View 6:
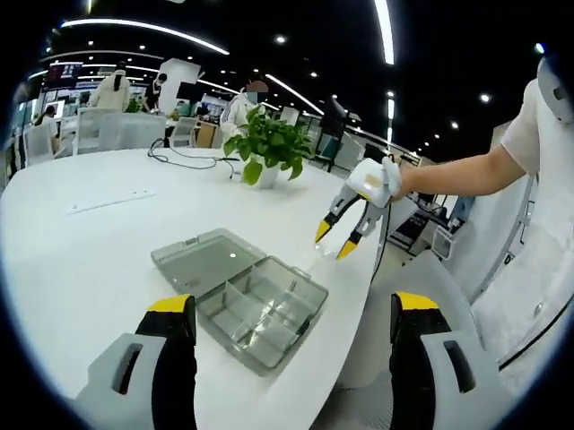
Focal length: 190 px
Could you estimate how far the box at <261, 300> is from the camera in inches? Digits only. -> 10.5
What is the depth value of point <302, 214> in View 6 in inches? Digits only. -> 25.0
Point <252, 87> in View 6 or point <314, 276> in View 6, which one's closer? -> point <314, 276> in View 6
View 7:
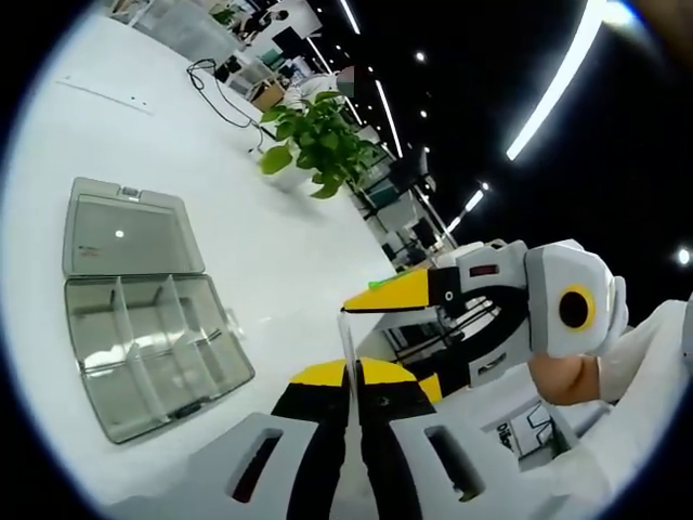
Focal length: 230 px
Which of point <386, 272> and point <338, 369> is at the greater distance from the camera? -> point <386, 272>
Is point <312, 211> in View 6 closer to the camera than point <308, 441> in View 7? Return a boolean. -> False
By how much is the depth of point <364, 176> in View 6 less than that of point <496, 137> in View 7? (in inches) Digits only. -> 92.6
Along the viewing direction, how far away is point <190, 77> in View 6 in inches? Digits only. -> 139.6
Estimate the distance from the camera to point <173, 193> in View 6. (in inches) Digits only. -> 18.2
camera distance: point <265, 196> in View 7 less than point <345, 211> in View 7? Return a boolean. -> True
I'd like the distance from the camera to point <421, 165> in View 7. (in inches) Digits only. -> 74.9
